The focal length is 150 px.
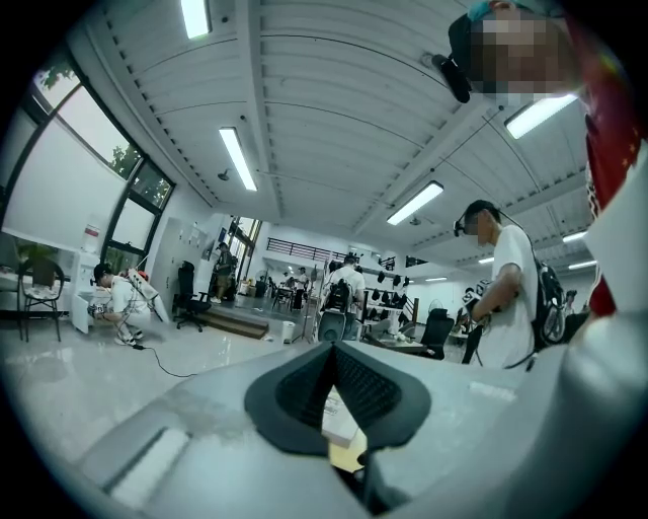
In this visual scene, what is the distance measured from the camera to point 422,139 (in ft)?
4.034

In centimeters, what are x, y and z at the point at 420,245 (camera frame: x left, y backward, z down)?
(-251.2, -371.1, -42.1)

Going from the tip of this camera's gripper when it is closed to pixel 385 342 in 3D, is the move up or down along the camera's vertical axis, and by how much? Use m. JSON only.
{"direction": "down", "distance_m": 0.907}

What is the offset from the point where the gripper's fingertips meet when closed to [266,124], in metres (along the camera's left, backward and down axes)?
(0.704, -1.245, -1.652)

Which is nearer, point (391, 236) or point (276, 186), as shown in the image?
point (276, 186)

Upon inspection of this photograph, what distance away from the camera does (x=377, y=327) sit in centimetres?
292.1

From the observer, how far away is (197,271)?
2637 millimetres

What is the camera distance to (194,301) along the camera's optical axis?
2.192 metres

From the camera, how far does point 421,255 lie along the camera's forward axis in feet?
12.719

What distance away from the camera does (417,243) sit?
382.1cm

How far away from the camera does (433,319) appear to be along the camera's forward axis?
76.16 inches

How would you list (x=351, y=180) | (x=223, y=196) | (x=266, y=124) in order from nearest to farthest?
(x=266, y=124) → (x=351, y=180) → (x=223, y=196)

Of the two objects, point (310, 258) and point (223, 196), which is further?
point (310, 258)

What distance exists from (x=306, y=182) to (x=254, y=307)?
341.9cm

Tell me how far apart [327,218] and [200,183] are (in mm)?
2985

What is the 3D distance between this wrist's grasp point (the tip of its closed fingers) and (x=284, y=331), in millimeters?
2946

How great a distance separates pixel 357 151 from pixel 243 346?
10.576ft

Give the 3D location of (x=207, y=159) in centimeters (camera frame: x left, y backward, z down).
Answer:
(205.8, -194.0, -175.6)

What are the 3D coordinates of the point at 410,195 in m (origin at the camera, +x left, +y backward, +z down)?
(-1.342, -2.162, -1.065)

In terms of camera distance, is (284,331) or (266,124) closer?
(266,124)

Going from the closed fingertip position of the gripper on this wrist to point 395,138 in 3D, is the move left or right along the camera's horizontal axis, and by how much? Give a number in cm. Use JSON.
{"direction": "right", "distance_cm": 74.4}

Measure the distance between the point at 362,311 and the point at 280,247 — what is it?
10.843 ft

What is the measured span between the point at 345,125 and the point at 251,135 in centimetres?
120.4

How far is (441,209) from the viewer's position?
2.241 m

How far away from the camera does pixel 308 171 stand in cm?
213.0

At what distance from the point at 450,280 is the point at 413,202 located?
4.366 metres

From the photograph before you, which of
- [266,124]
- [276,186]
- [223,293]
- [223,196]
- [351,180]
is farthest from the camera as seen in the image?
[223,293]
